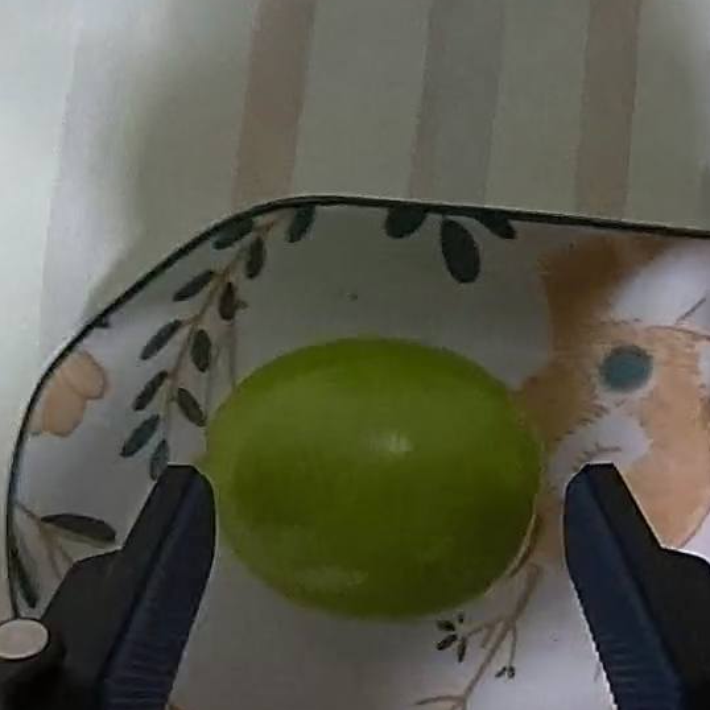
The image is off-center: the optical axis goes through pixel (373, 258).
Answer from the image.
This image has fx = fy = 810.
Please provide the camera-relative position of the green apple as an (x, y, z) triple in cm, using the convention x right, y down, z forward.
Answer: (-0.2, 3.3, 13.2)
